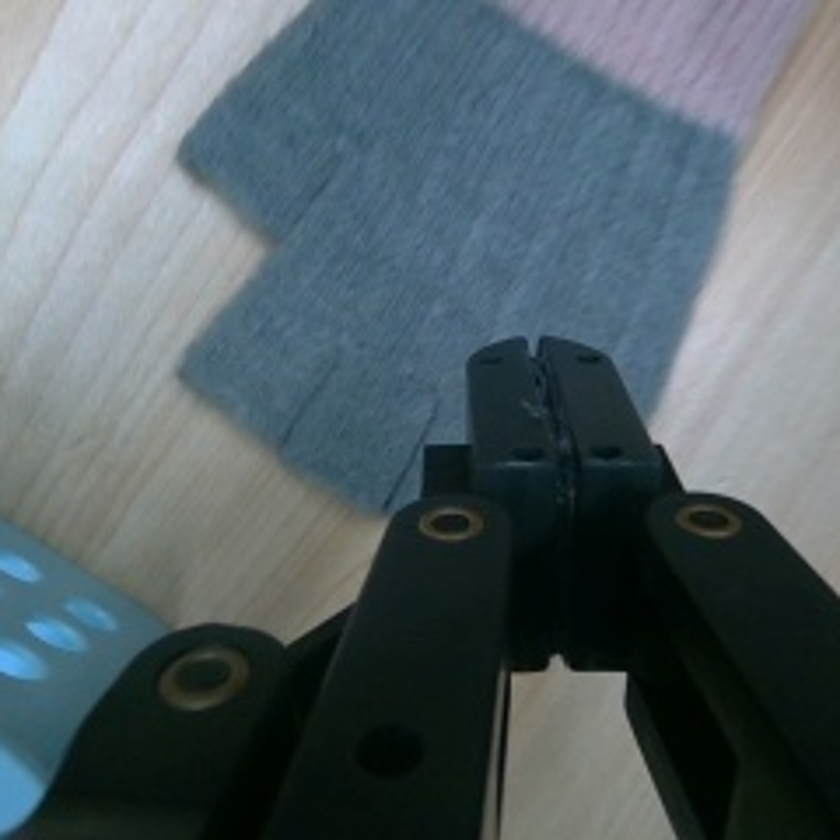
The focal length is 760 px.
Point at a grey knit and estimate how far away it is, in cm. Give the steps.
Position in the image: (512, 218)
Edge pixels: (197, 129), (659, 386)
Size in the image = sqrt((659 - 197)^2 + (386 - 129)^2) = 529 px
Real size ≈ 11.0 cm
Distance = focal length * real size / size in the image = 760 * 11.0 / 529 = 15.8 cm
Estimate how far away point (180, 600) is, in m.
0.151
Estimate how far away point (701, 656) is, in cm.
6.3
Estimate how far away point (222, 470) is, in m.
0.153
